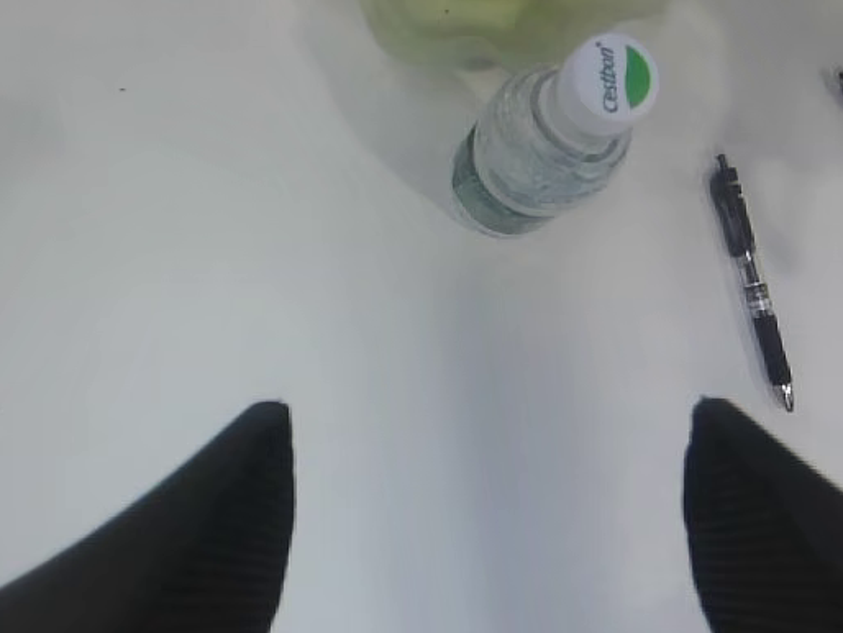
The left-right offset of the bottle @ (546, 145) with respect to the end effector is 22 millimeters right.
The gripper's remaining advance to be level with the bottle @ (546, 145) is 190 millimeters.
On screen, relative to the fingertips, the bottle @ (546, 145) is higher.
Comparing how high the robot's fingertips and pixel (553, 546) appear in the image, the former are higher.
